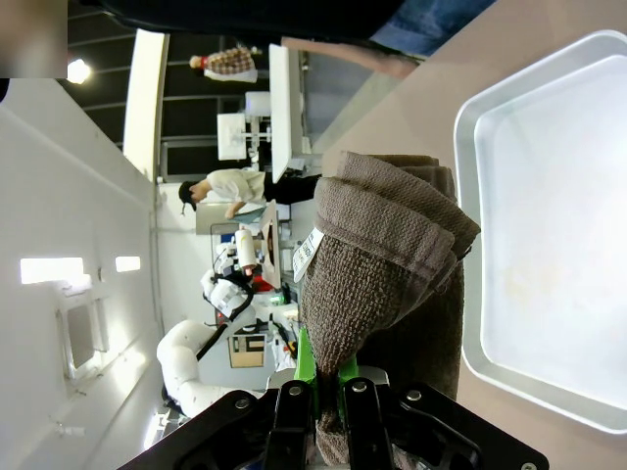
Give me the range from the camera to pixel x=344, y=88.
Maybe 326.7 centimetres.

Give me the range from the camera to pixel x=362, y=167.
Maybe 12.5 centimetres.

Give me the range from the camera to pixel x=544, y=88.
Maybe 30.3 centimetres.

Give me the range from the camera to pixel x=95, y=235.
Maybe 309.2 centimetres.

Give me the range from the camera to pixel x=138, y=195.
Maybe 460.9 centimetres.

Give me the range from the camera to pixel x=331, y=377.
Maybe 11.4 centimetres.

